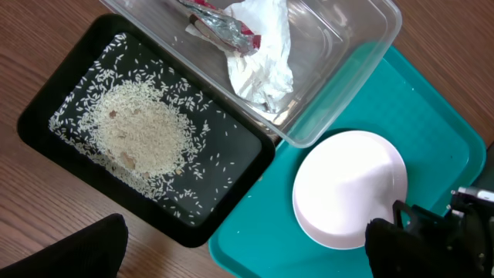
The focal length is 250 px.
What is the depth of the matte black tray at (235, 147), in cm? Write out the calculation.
Real span ≈ 29.6 cm
Opposite edges: (59, 67), (234, 205)
Apparent span = √((234 − 59)² + (205 − 67)²) = 223 px
Depth = focal length × real span ÷ apparent span = 250 × 29.6 ÷ 223 = 33.2 cm
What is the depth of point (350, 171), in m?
0.393
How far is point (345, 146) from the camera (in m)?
0.385
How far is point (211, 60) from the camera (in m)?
0.337
